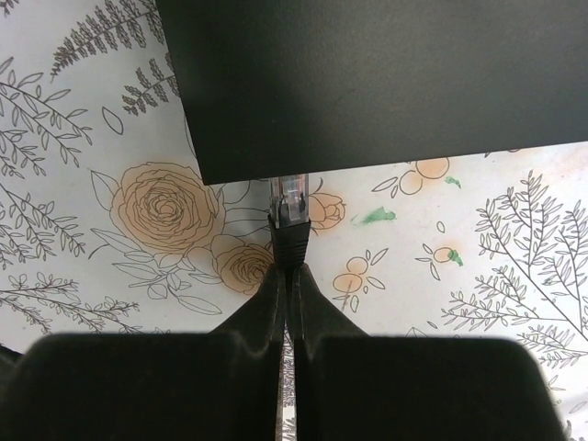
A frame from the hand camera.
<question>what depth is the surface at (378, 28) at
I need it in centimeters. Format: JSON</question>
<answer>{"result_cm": 7.9}</answer>
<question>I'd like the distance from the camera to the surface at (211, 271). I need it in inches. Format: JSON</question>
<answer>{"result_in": 5.9}</answer>
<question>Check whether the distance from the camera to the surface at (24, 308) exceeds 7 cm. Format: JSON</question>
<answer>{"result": true}</answer>
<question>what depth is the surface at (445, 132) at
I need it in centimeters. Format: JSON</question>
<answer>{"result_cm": 9.4}</answer>
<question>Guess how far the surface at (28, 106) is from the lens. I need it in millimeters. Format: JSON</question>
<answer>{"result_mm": 112}</answer>
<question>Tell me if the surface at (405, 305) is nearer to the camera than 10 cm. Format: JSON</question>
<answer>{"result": false}</answer>
